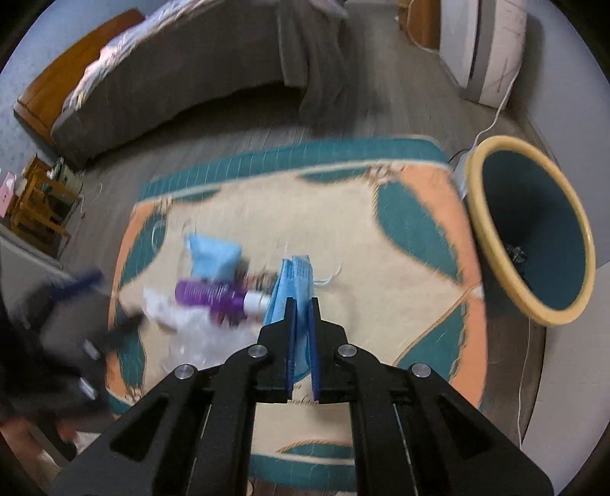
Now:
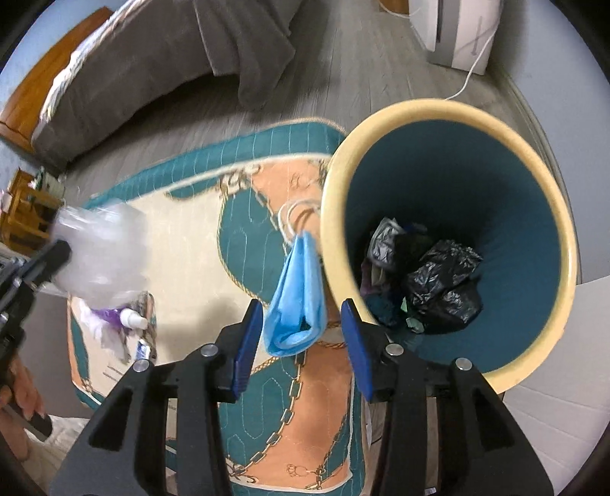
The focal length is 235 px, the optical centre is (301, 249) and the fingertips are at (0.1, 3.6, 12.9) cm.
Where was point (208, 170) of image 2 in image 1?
[338, 162]
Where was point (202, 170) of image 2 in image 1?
[329, 162]
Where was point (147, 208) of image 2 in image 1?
[269, 188]
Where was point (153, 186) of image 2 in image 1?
[261, 170]
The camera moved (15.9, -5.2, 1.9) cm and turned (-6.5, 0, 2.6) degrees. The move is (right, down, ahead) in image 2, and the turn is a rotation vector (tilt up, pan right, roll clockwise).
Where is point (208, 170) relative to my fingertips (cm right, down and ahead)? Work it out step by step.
Same point in image 1: (338, 162)
Lens distortion: too large to triangulate
Depth ≈ 23.6 cm
Right of the camera ≈ -10.4 cm
Down from the camera ≈ -8.8 cm
From the fingertips = (right, down, depth) - fingertips = (-10.4, -8.8, 23.6) - (0.1, 3.6, 12.9) = (-10.5, -12.4, 10.7) cm
If I closed now, would that point be between the fingertips? no
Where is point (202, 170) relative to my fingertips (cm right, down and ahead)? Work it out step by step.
Same point in image 1: (329, 162)
Lens distortion: too large to triangulate
Depth ≈ 23.8 cm
Right of the camera ≈ -11.2 cm
Down from the camera ≈ -8.9 cm
From the fingertips = (right, down, depth) - fingertips = (-11.2, -8.9, 23.8) - (0.1, 3.6, 12.9) = (-11.3, -12.5, 10.9) cm
If I closed now, would that point be between the fingertips? no
